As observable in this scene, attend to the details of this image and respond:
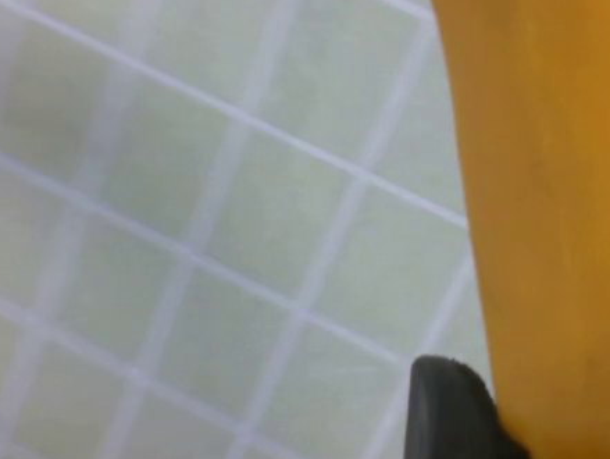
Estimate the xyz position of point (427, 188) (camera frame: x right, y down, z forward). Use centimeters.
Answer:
(3.7, -1.2, 25.7)

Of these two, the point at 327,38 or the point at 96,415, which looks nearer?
the point at 327,38

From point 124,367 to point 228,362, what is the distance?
0.04 meters

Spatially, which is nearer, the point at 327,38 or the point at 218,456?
the point at 327,38

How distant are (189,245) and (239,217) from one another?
2.0 cm

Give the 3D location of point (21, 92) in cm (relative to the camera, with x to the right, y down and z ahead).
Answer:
(-9.3, -4.5, 27.7)

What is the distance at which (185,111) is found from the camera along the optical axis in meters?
0.27

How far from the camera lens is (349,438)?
0.908ft

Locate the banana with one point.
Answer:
(587, 188)

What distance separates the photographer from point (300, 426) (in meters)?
0.28

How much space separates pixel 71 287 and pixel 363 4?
0.14 metres

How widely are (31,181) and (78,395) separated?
0.254 ft

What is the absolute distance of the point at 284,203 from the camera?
0.874 feet

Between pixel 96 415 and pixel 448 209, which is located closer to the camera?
pixel 448 209

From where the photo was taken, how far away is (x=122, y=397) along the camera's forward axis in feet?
0.95

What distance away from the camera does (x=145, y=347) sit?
0.29 metres

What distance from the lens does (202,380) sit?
0.28 metres

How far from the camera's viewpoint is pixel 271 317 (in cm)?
27.4
